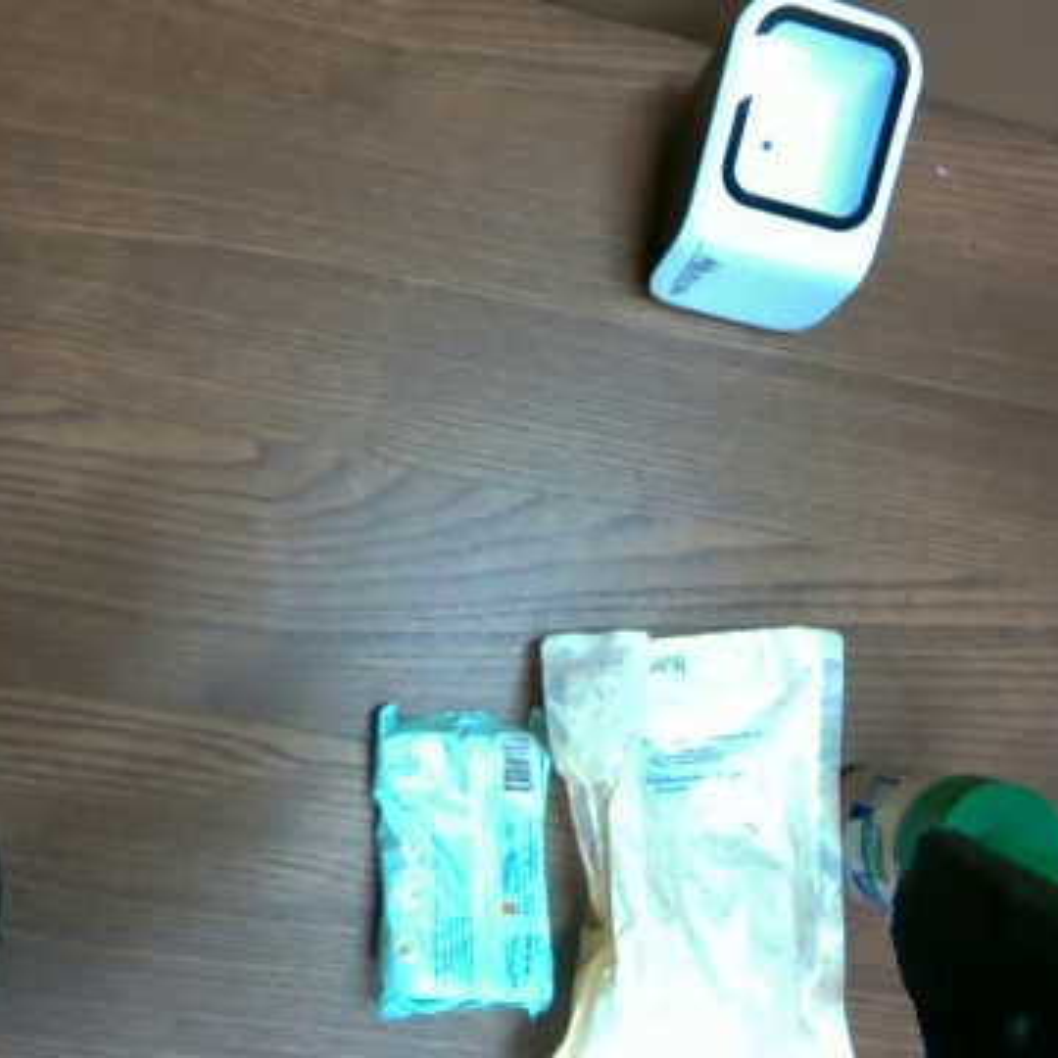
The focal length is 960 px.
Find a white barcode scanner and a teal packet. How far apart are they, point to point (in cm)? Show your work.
White barcode scanner: at (803, 98), depth: about 41.4 cm
Teal packet: at (465, 765), depth: about 40.3 cm
Gap across the image: about 32.3 cm
Depth gap = 41.4 - 40.3 = 1.1 cm
Total distance = sqrt(gap across the image^2 + depth gap^2) = sqrt(32.3^2 + 1.1^2) = 32.3 cm
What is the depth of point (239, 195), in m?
0.446
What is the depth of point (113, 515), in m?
0.415
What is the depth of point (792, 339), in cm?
48.4
